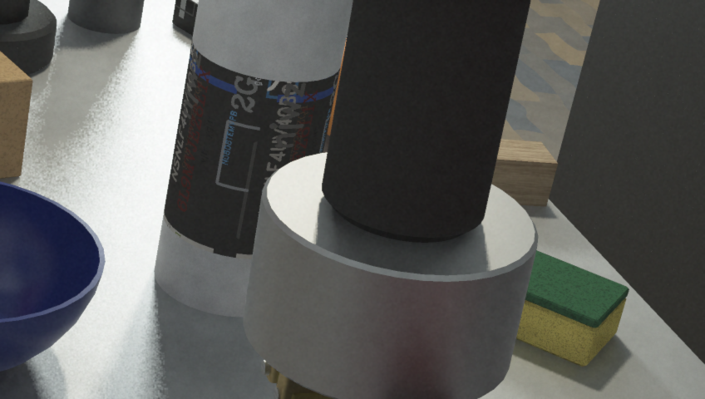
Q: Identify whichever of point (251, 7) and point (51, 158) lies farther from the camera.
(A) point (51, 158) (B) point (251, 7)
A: A
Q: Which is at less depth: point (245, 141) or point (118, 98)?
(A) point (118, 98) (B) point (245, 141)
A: B
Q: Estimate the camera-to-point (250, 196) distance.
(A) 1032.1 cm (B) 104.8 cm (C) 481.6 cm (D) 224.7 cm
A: B
